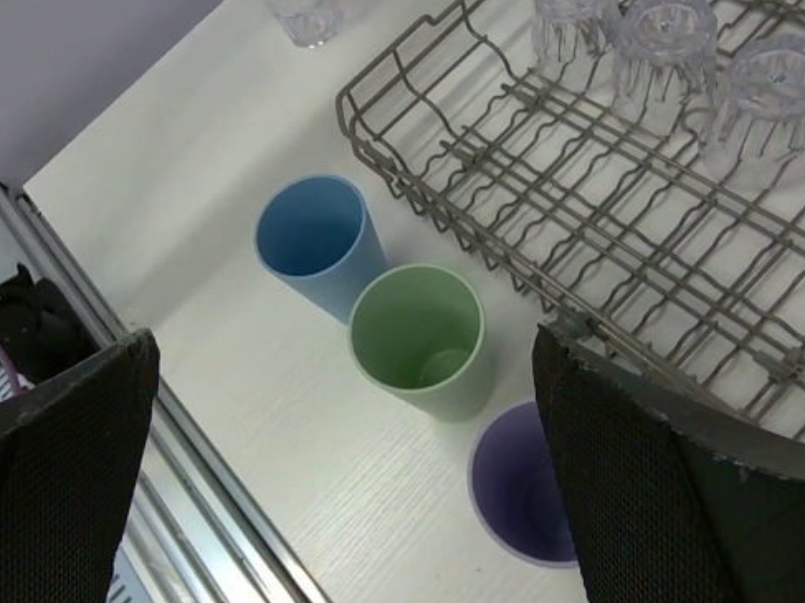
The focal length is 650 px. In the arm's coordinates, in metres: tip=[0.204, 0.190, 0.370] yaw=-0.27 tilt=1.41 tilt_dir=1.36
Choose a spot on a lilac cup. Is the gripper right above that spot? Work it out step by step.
Lilac cup: pixel (513, 486)
Going straight down, the gripper lands at: (494, 512)
Gap right in the picture ≈ 0.006 m
Gap up in the picture ≈ 0.024 m
Picture right, in the arm's axes = (cos(yaw), sin(yaw)) = (cos(-0.27), sin(-0.27)) = (0.964, -0.267)
Picture up, in the arm's axes = (-sin(yaw), cos(yaw)) = (0.267, 0.964)
Move = gap right × picture right + gap up × picture up = 0.006 × (0.964, -0.267) + 0.024 × (0.267, 0.964) = (0.012, 0.022) m
Goal = tip + move = (0.204, 0.190) + (0.012, 0.022) = (0.216, 0.212) m
Distance to move = √(0.012² + 0.022²) = 0.025 m
Lined up (within 0.02 m)? 0.025 ≥ 0.02, so no
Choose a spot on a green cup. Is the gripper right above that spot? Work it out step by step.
Green cup: pixel (417, 321)
Going straight down, the gripper lands at: (494, 512)
Gap right in the picture ≈ -0.044 m
Gap up in the picture ≈ 0.137 m
Picture right, in the arm's axes = (cos(yaw), sin(yaw)) = (cos(-0.27), sin(-0.27)) = (0.964, -0.267)
Picture up, in the arm's axes = (-sin(yaw), cos(yaw)) = (0.267, 0.964)
Move = gap right × picture right + gap up × picture up = -0.044 × (0.964, -0.267) + 0.137 × (0.267, 0.964) = (-0.006, 0.144) m
Goal = tip + move = (0.204, 0.190) + (-0.006, 0.144) = (0.198, 0.334) m
Distance to move = √((-0.006)² + 0.144²) = 0.144 m
Lined up (within 0.02 m)? 0.144 ≥ 0.02, so no
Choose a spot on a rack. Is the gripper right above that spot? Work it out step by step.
Rack: pixel (738, 296)
Going straight down, the gripper lands at: (494, 512)
Gap right in the picture ≈ 0.177 m
Gap up in the picture ≈ 0.147 m
Picture right, in the arm's axes = (cos(yaw), sin(yaw)) = (cos(-0.27), sin(-0.27)) = (0.964, -0.267)
Picture up, in the arm's axes = (-sin(yaw), cos(yaw)) = (0.267, 0.964)
Move = gap right × picture right + gap up × picture up = 0.177 × (0.964, -0.267) + 0.147 × (0.267, 0.964) = (0.210, 0.094) m
Goal = tip + move = (0.204, 0.190) + (0.210, 0.094) = (0.414, 0.284) m
Distance to move = √(0.210² + 0.094²) = 0.230 m
Lined up (within 0.02 m)? 0.230 ≥ 0.02, so no
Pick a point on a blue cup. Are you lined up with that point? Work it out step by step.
Blue cup: pixel (314, 237)
Going straight down, the gripper lands at: (494, 512)
Gap right in the picture ≈ -0.122 m
Gap up in the picture ≈ 0.221 m
Picture right, in the arm's axes = (cos(yaw), sin(yaw)) = (cos(-0.27), sin(-0.27)) = (0.964, -0.267)
Picture up, in the arm's axes = (-sin(yaw), cos(yaw)) = (0.267, 0.964)
Move = gap right × picture right + gap up × picture up = -0.122 × (0.964, -0.267) + 0.221 × (0.267, 0.964) = (-0.059, 0.246) m
Goal = tip + move = (0.204, 0.190) + (-0.059, 0.246) = (0.145, 0.436) m
Distance to move = √((-0.059)² + 0.246²) = 0.253 m
Lined up (within 0.02 m)? 0.253 ≥ 0.02, so no
